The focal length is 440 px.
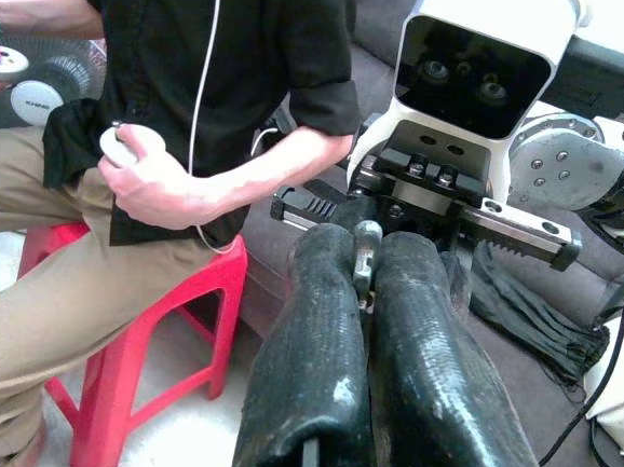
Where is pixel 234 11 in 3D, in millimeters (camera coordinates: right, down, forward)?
(-84, -243, 481)

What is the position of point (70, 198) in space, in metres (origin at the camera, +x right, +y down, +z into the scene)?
(-0.359, -0.051, 0.658)

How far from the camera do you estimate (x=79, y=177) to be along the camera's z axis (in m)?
0.62

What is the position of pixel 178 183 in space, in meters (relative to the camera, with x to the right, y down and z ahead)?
(-0.143, -0.053, 0.474)

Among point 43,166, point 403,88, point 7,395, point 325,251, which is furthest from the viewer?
point 43,166

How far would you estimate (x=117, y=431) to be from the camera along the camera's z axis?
0.76 meters

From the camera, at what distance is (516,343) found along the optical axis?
841mm

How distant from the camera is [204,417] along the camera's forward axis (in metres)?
0.97

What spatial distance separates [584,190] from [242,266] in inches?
25.39

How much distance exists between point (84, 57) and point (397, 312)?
3.518 feet

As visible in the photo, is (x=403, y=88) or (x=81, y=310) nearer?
(x=403, y=88)

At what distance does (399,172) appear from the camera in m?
0.15

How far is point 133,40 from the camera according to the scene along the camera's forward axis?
55.7 centimetres

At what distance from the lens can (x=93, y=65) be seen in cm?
94.9

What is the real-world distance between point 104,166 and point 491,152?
17.44 inches

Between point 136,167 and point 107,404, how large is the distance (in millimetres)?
454

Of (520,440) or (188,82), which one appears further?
(188,82)

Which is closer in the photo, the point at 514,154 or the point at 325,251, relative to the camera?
the point at 325,251

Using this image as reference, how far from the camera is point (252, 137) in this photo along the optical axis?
61.6 centimetres

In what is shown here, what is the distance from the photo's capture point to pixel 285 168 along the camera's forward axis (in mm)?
544

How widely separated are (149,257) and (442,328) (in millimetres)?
580

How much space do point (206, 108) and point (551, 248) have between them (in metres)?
0.49

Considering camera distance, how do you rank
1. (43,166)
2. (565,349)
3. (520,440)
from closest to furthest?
(520,440), (43,166), (565,349)
